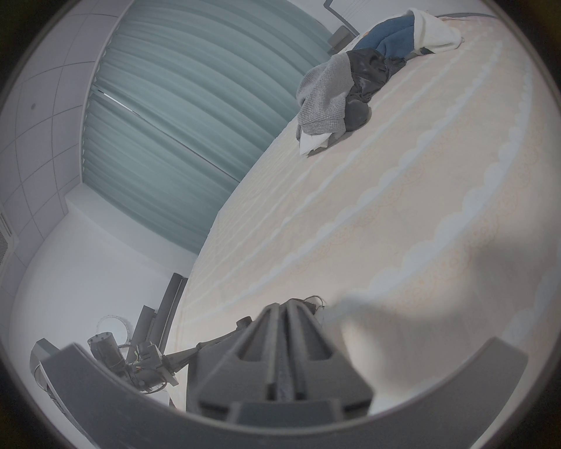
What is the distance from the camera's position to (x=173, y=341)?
49.4 centimetres

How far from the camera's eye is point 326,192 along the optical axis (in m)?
0.196

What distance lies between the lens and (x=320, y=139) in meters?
0.241

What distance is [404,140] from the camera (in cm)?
12.3

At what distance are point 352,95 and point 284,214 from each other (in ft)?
0.837

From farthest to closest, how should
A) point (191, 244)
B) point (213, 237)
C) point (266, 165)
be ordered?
1. point (191, 244)
2. point (213, 237)
3. point (266, 165)

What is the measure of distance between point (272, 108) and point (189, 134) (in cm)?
84.5

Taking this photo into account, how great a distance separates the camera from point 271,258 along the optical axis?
0.220 meters

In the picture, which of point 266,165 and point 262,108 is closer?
point 266,165

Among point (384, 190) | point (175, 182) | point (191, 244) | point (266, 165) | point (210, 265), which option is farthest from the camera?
point (191, 244)

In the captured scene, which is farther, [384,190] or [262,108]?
[262,108]

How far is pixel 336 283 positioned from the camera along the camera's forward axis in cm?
11.9

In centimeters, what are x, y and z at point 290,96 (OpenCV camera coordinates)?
(9.0, -112.0, 107.3)

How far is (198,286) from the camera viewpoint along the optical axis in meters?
0.534

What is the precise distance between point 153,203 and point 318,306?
241.5cm

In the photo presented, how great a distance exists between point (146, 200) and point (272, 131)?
189.7 centimetres

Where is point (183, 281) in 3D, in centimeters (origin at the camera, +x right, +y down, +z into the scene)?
(-148.6, 86.9, 199.7)

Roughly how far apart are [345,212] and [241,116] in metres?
1.467

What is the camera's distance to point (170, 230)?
203.3cm

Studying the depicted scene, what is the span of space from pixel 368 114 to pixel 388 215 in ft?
0.665

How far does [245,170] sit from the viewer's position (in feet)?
4.958

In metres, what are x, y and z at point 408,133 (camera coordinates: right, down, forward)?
(0.144, -0.102, 0.121)

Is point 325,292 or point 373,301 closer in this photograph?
point 373,301
